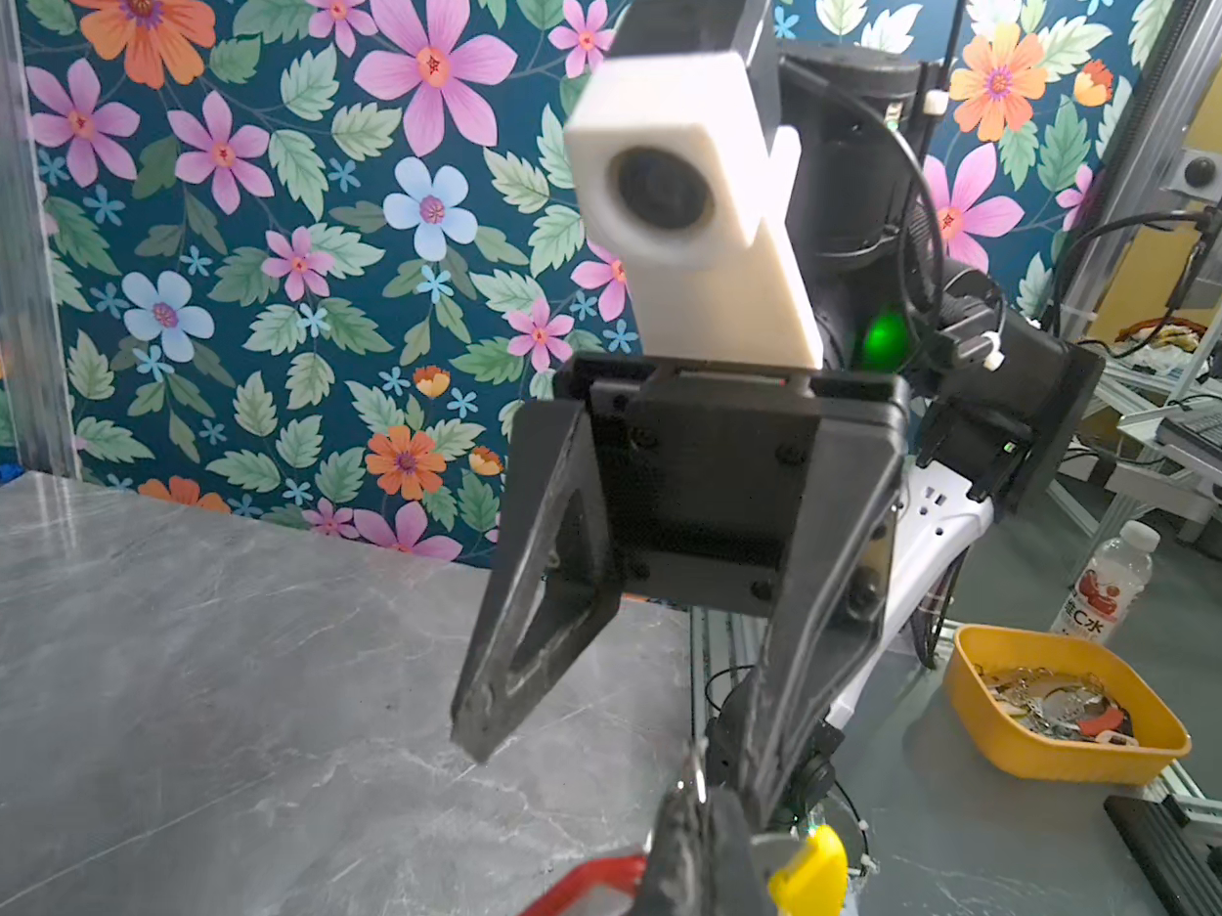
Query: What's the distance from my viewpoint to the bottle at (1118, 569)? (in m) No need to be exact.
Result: Approximately 0.84 metres
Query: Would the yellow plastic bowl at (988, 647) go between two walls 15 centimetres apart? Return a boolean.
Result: False
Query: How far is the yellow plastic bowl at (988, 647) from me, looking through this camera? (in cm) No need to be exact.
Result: Approximately 78 centimetres
